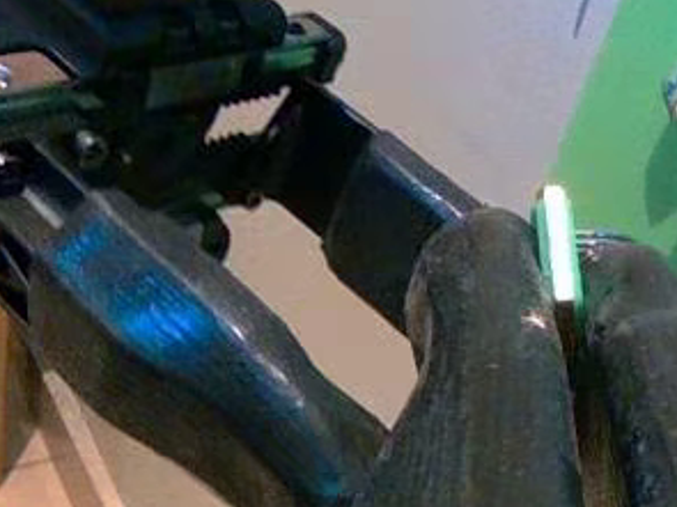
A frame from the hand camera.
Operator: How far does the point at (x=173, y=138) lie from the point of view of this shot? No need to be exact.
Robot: 163 mm
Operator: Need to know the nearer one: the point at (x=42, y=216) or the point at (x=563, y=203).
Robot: The point at (x=563, y=203)
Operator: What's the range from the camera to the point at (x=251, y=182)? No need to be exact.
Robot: 183 mm
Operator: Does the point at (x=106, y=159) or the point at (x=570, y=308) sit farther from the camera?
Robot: The point at (x=106, y=159)
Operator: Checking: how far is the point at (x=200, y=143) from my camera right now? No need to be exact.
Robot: 170 mm
